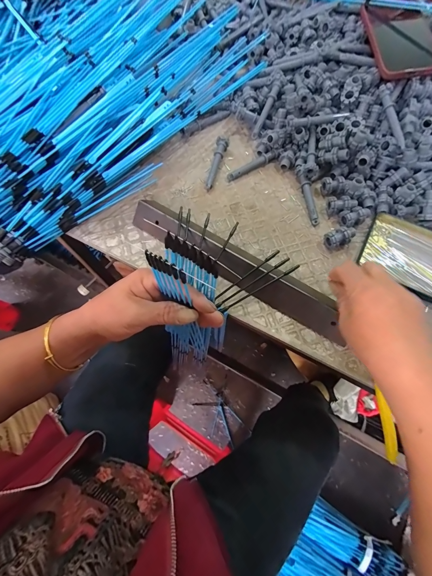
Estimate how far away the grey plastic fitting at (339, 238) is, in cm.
35.9
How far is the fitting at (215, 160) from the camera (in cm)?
41.8
